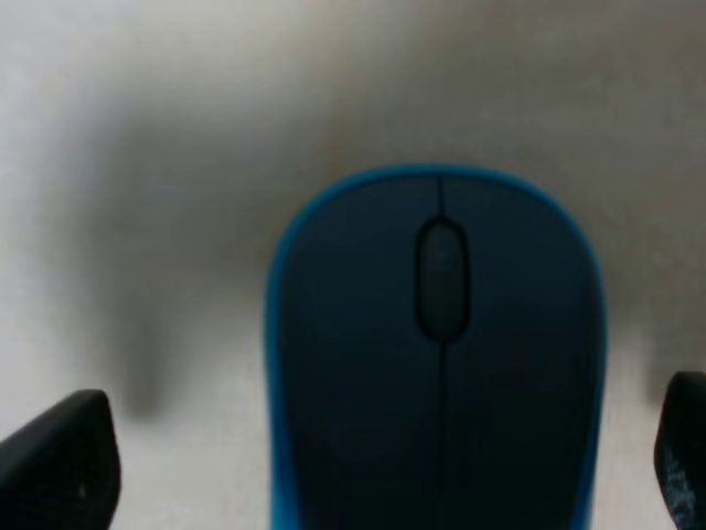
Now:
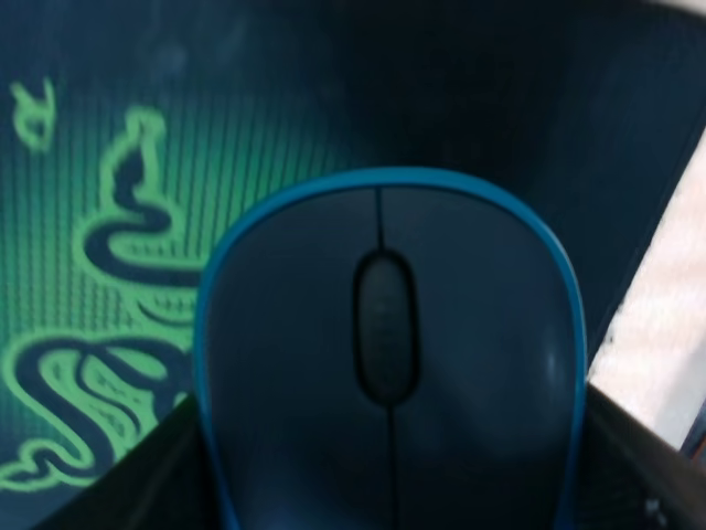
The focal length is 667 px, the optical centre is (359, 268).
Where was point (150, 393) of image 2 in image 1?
out of view
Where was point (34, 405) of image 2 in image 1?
out of view
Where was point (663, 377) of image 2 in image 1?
out of view
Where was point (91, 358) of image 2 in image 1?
out of view
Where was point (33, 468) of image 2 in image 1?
out of view
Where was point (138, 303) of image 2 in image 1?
out of view
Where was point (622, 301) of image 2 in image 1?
out of view
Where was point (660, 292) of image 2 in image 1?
out of view
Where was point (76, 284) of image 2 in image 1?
out of view
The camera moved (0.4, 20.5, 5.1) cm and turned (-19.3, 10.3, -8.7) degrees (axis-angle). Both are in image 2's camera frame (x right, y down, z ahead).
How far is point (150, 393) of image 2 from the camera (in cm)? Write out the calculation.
Match in image 1: out of view, so can't triangulate
Depth ≈ 22.4 cm
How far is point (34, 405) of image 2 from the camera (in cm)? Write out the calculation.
Match in image 1: out of view, so can't triangulate
Depth ≈ 22.2 cm
